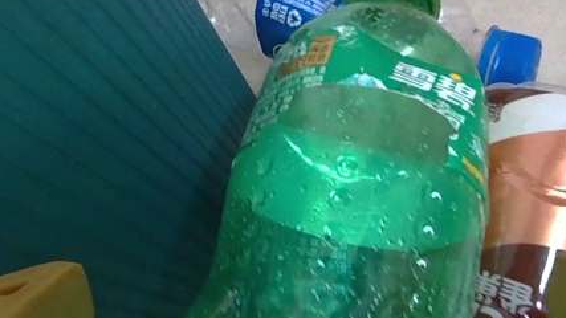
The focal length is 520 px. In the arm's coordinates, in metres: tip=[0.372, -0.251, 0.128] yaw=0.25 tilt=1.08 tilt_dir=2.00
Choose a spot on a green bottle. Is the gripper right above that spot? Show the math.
Green bottle: at (355, 213)
Spot straight below the gripper: (315, 280)
Error right in the picture ≈ 0.008 m
Error up in the picture ≈ 0.011 m
Picture right, in the arm's axes = (cos(yaw), sin(yaw)) = (cos(0.25), sin(0.25)) = (0.969, 0.247)
Picture up, in the arm's axes = (-sin(yaw), cos(yaw)) = (-0.247, 0.969)
Move = error right × picture right + error up × picture up = 0.008 × (0.969, 0.247) + 0.011 × (-0.247, 0.969) = (0.005, 0.013) m
New position = tip + move = (0.372, -0.251) + (0.005, 0.013) = (0.377, -0.238) m
Length of the move = √(0.005² + 0.013²) = 0.014 m
Lined up (within 0.02 m)? 0.014 < 0.02, so yes
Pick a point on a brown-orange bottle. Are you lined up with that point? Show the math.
Brown-orange bottle: at (561, 213)
Spot straight below the gripper: (315, 280)
Error right in the picture ≈ 0.050 m
Error up in the picture ≈ 0.023 m
Picture right, in the arm's axes = (cos(yaw), sin(yaw)) = (cos(0.25), sin(0.25)) = (0.969, 0.247)
Picture up, in the arm's axes = (-sin(yaw), cos(yaw)) = (-0.247, 0.969)
Move = error right × picture right + error up × picture up = 0.050 × (0.969, 0.247) + 0.023 × (-0.247, 0.969) = (0.043, 0.035) m
New position = tip + move = (0.372, -0.251) + (0.043, 0.035) = (0.415, -0.216) m
Length of the move = √(0.043² + 0.035²) = 0.055 m
Lined up (within 0.02 m)? 0.055 ≥ 0.02, so no
